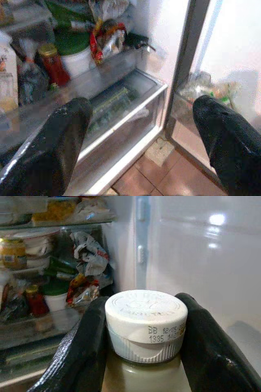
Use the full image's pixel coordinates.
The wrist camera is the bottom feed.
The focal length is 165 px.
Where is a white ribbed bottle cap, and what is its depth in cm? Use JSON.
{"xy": [146, 323], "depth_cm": 5.8}
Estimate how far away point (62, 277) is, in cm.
53.8
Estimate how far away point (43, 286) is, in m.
0.520
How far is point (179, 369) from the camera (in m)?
0.072
